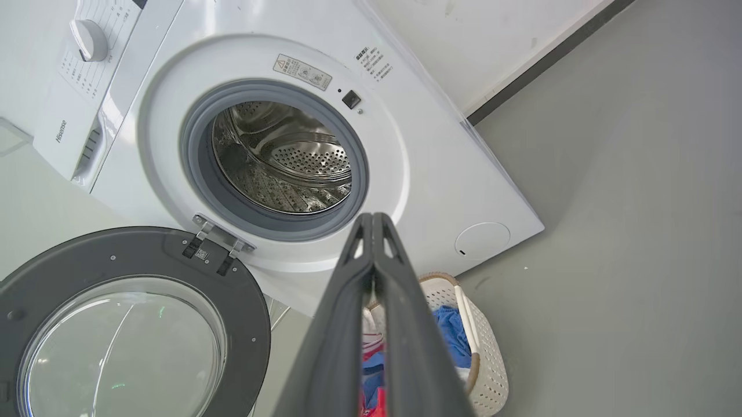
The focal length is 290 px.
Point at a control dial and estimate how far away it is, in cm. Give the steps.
Position in the image: (87, 39)
Edge pixels: (83, 20), (99, 61)
Size in pixels = sqrt((99 - 83)^2 + (61 - 20)^2) = 44 px
Physical size ≈ 5.5 cm
Depth = focal length * physical size / size in pixels = 290 * 5.5 / 44 = 36.2 cm
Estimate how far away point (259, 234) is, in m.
0.634
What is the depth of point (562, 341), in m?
0.474
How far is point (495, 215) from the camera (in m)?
0.559
